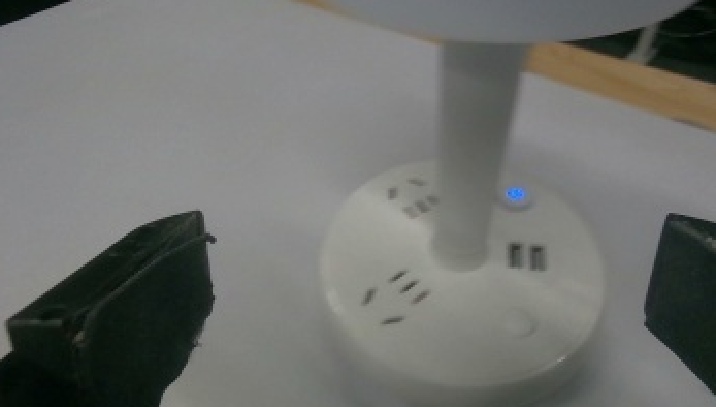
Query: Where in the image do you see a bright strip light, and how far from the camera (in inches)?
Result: No bright strip light in view, so I can't say.
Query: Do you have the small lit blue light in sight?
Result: Yes
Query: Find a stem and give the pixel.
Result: <469, 151>
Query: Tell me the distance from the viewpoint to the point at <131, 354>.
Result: 2.6 in.
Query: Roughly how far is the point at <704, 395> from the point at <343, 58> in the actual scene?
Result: ~12.0 in
